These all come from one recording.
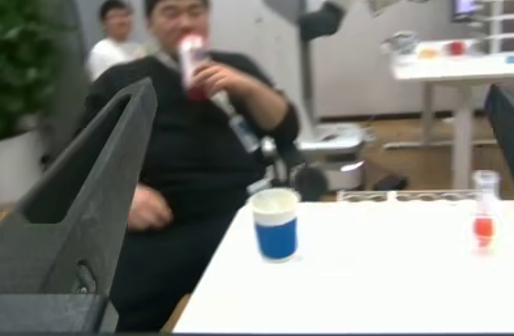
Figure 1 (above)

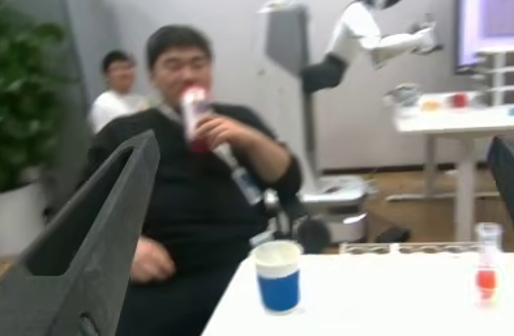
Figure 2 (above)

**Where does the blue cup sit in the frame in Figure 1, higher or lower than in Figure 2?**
higher

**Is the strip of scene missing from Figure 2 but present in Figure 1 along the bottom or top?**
bottom

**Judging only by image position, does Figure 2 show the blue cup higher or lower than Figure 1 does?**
lower

